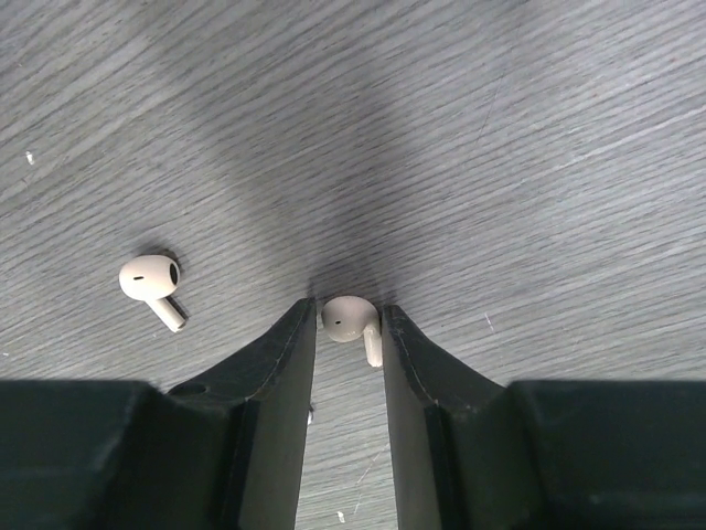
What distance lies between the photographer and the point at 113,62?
0.400 ft

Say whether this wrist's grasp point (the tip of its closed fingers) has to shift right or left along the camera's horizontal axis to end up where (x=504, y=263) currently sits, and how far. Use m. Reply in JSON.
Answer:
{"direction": "right", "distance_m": 0.051}

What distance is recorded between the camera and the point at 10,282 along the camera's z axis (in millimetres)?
161

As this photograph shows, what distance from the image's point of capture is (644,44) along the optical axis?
0.108 meters

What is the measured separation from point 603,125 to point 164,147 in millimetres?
127

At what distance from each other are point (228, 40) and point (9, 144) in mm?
81

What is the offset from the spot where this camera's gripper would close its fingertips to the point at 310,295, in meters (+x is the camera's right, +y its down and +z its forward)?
(-0.012, -0.007, 0.001)

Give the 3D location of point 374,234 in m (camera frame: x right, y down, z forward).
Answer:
(0.006, -0.009, 0.137)

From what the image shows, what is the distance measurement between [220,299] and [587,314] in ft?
0.414

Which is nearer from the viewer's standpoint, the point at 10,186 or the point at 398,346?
the point at 398,346

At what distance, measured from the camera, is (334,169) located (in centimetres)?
12.9

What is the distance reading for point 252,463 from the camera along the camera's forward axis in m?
0.059

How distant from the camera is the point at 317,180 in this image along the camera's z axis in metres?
0.132

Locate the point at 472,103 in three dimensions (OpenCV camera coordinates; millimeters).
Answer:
(32, -44, 118)

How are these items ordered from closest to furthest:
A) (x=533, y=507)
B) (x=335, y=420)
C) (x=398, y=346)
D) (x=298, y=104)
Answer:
1. (x=533, y=507)
2. (x=398, y=346)
3. (x=298, y=104)
4. (x=335, y=420)

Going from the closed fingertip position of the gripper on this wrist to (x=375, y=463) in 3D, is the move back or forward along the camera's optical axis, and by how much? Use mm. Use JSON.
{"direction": "forward", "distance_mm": 35}

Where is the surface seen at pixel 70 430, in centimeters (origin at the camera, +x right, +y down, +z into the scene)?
(-2.1, 1.2, 3.1)

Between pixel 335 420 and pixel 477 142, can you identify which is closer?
pixel 477 142

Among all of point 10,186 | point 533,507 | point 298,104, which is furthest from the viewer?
point 10,186

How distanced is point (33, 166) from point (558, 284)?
174 millimetres

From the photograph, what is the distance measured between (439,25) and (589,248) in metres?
0.079

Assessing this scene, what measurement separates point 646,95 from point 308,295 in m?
0.115

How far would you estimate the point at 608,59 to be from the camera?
0.110 m

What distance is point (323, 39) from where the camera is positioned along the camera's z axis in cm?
11.4

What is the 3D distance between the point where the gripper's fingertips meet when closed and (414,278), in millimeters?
27

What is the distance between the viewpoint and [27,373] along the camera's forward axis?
0.181 metres
